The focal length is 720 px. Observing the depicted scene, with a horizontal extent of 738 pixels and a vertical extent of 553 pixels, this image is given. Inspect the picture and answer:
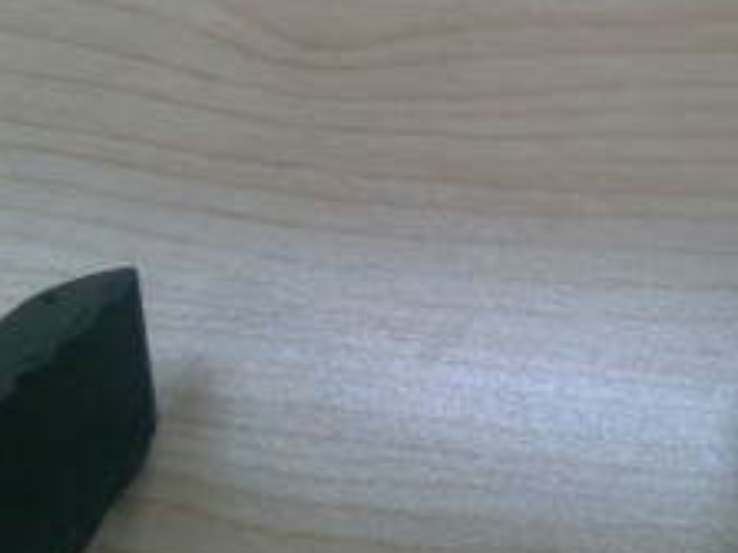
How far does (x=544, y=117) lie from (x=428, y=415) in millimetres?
54

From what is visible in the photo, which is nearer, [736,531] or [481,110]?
[736,531]

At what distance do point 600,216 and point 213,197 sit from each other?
0.062 metres

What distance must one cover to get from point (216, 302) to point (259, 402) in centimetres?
1.7

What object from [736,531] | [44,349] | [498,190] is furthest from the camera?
[498,190]

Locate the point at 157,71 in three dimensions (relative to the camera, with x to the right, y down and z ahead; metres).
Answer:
(-0.037, -0.036, 0.129)

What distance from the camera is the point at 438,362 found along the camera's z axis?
0.104m

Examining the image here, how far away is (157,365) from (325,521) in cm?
3.3

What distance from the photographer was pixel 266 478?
0.327ft

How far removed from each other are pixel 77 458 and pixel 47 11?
9.8cm

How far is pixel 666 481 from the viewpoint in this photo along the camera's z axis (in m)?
0.095

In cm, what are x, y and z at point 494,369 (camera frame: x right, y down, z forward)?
(1.8, 1.3, 10.3)

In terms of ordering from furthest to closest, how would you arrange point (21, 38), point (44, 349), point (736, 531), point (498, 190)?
1. point (21, 38)
2. point (498, 190)
3. point (736, 531)
4. point (44, 349)

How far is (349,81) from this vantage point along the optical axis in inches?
4.93

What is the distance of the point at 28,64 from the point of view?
0.132 meters

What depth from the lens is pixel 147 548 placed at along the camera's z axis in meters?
0.098

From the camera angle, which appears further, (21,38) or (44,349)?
(21,38)

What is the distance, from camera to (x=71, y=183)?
12.1cm

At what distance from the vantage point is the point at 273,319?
10.9 cm

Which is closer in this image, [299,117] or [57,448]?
[57,448]

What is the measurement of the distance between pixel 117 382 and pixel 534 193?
0.068 m

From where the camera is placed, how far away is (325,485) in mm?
99

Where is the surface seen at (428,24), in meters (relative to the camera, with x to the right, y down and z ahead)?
(0.011, -0.046, 0.129)
